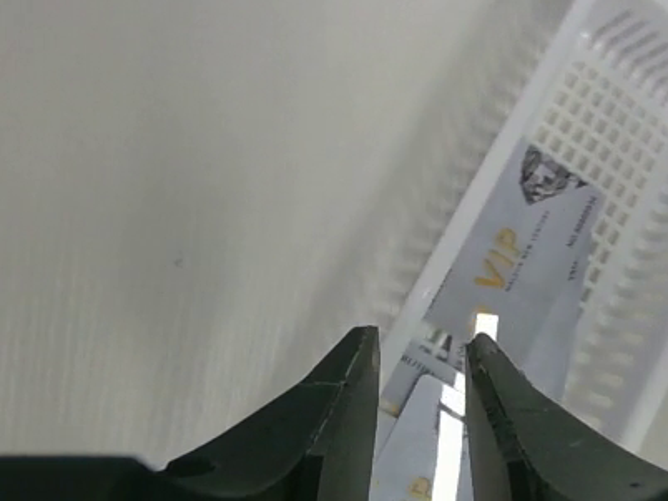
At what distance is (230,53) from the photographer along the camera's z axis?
25.0 centimetres

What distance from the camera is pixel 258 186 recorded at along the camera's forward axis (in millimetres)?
250

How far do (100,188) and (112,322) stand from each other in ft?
0.157

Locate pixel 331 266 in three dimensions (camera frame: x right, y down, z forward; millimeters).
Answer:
(0, 6, 254)

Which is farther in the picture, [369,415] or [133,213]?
[133,213]

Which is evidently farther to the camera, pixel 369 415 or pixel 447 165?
pixel 447 165

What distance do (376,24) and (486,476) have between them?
0.209 m

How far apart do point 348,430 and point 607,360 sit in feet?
0.677

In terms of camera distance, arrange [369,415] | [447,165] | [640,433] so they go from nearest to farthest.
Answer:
[369,415] < [640,433] < [447,165]

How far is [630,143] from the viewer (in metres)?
0.275

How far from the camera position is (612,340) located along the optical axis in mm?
266

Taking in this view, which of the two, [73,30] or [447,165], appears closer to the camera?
[73,30]

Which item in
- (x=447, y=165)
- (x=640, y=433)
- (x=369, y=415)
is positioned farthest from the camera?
(x=447, y=165)

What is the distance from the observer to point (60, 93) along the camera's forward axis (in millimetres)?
240

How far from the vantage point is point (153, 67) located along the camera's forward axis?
9.66 inches

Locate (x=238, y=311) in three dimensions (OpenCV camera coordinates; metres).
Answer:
(-0.035, 0.023, 0.248)

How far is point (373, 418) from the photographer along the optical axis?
0.427 feet

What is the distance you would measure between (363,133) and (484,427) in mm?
178

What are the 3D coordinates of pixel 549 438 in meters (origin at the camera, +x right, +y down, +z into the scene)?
(0.028, 0.025, 0.083)

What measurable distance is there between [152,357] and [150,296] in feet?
0.073

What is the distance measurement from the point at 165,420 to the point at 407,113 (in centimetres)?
14.9

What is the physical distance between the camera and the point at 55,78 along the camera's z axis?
0.786 feet

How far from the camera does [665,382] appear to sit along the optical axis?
0.237 m
